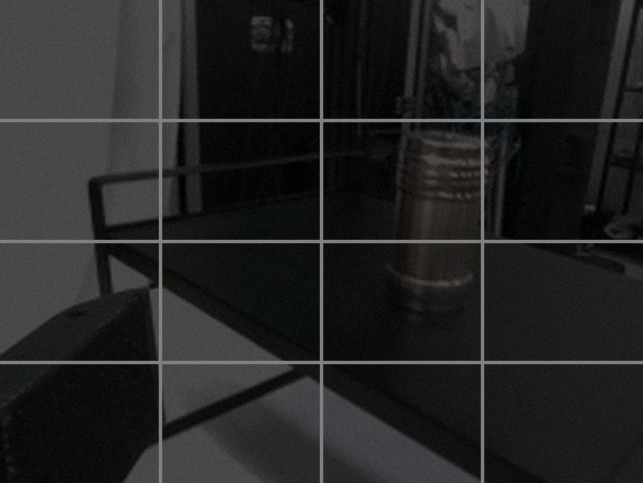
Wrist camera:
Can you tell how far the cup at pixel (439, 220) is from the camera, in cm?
26.5
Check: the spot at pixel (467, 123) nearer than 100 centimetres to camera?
no
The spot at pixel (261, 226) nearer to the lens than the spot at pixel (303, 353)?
no
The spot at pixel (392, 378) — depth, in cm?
22.2
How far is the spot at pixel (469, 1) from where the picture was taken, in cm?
264.9
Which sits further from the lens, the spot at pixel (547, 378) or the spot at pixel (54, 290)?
spot at pixel (54, 290)
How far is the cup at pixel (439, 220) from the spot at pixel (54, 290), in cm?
171.7
